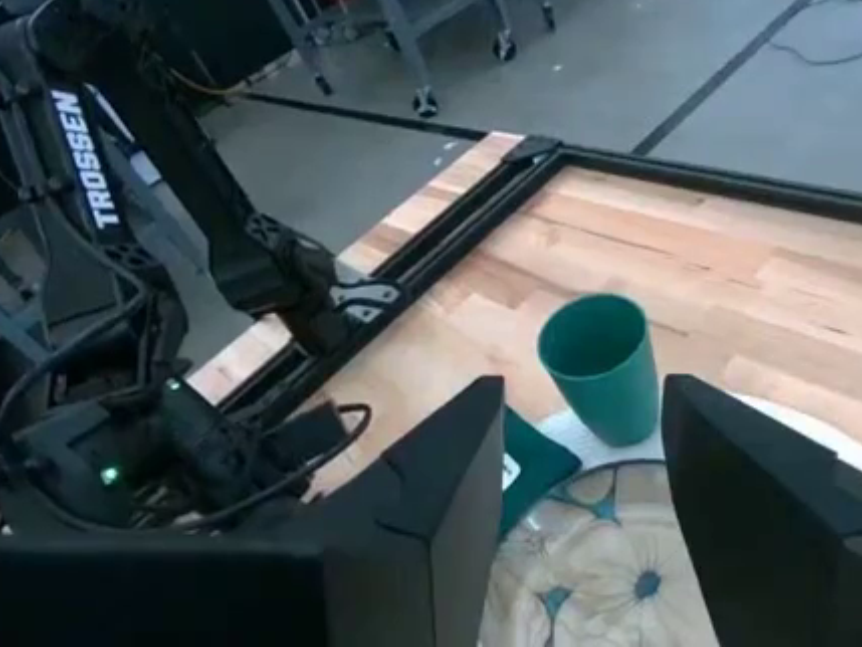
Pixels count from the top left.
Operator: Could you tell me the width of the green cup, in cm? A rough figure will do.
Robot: 7 cm
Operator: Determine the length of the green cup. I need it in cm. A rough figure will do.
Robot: 11 cm
